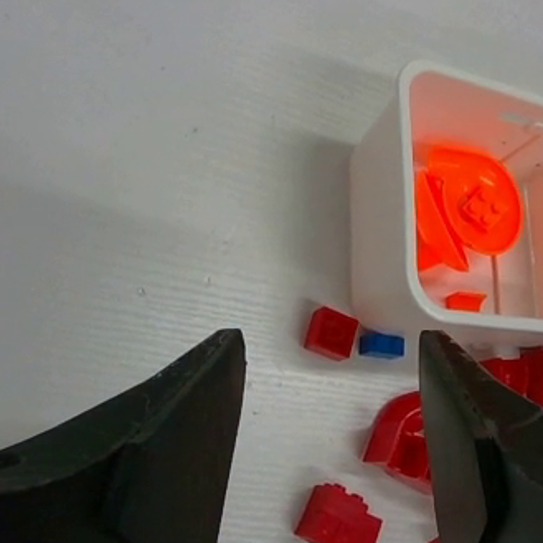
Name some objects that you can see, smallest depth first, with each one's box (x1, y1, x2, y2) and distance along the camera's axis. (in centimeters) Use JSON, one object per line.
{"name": "red plastic block", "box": [363, 391, 431, 492], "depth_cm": 24.2}
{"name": "red plastic block", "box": [304, 307, 360, 360], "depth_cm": 24.9}
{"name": "blue plastic block", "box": [358, 332, 404, 360], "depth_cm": 25.7}
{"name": "orange plastic block", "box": [416, 231, 442, 272], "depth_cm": 26.9}
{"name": "orange round plastic piece", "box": [414, 172, 469, 272], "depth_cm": 27.0}
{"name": "orange round plastic piece", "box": [429, 147, 523, 256], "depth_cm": 28.8}
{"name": "orange plastic block", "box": [446, 290, 487, 312], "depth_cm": 28.9}

